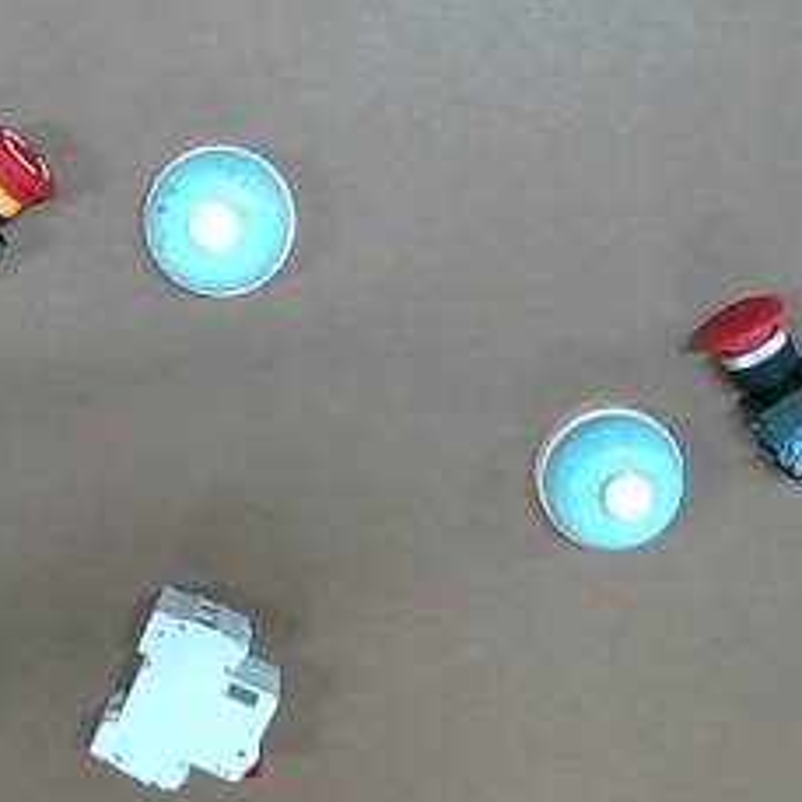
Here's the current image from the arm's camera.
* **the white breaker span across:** 6.1 cm
